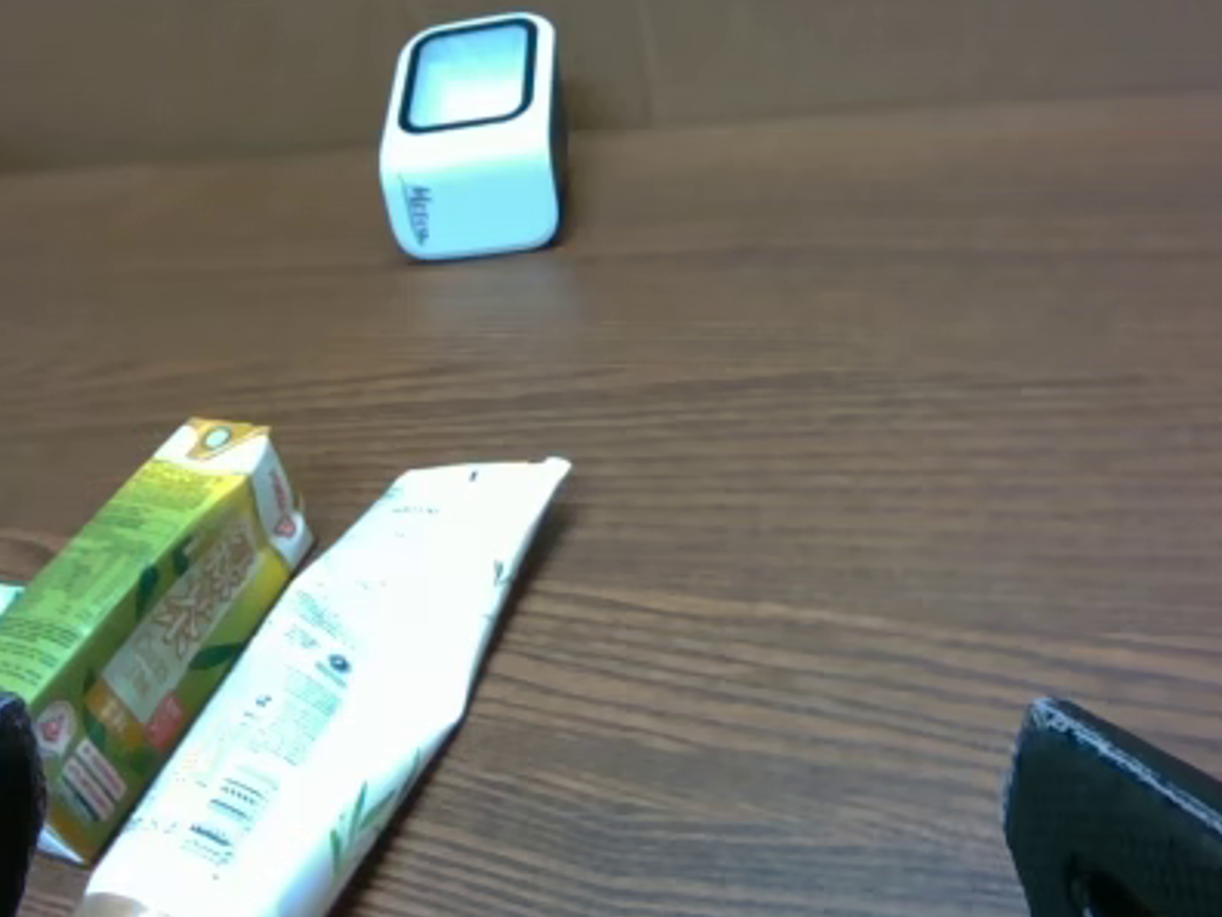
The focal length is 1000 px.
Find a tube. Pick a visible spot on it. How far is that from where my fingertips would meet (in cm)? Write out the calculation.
Where the fingertips would meet: pixel (516, 752), depth: about 9.5 cm
Tube: pixel (331, 714), depth: about 27.2 cm
Forward = object depth - fingertip depth = 27.2 - 9.5 = 17.7 cm
Right of the fingertips: about -5.1 cm
Down from the fingertips: about 5.5 cm
Total distance = sqrt(forward^2 + right^2 + down^2) = sqrt(17.7^2 + (-5.1)^2 + 5.5^2) = 19.2 cm
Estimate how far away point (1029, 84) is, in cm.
55.4
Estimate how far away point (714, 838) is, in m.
0.254
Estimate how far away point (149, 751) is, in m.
0.302
